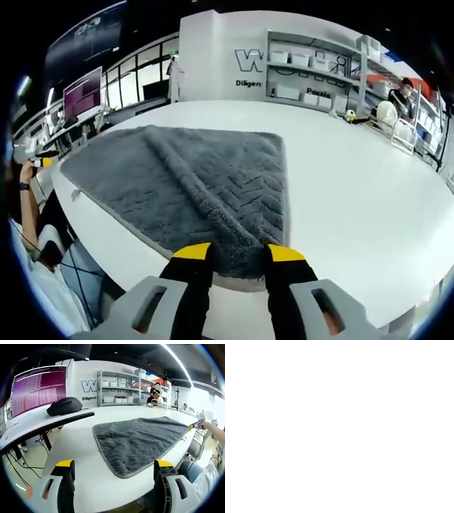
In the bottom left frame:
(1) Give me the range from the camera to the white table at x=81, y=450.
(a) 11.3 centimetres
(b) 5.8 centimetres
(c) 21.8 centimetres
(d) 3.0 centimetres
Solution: c
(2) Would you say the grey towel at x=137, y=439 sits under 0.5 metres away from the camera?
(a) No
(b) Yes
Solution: b
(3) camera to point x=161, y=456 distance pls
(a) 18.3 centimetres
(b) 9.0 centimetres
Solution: a
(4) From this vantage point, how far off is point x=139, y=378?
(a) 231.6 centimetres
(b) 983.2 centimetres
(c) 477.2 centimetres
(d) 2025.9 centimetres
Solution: a
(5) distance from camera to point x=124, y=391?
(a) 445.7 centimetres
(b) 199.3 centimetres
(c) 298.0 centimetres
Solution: c
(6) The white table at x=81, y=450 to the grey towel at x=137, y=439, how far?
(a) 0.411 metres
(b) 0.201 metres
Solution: b
